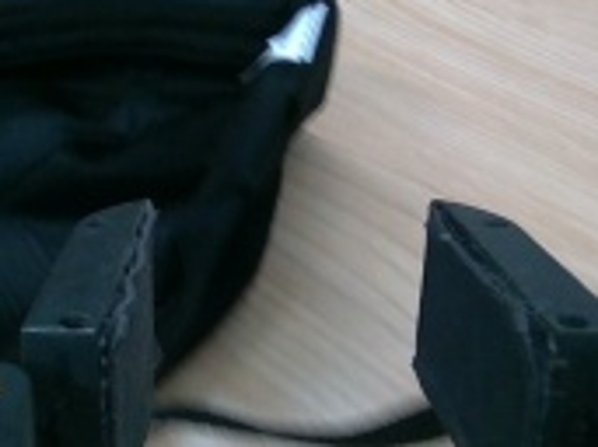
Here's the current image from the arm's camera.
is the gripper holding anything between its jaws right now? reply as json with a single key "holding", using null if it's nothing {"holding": null}
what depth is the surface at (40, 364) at Approximately 7.1 cm
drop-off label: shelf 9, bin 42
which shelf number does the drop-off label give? shelf 9
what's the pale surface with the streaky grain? it's a light wood or wood-look surface, like a tabletop.
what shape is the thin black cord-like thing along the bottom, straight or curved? gently curved
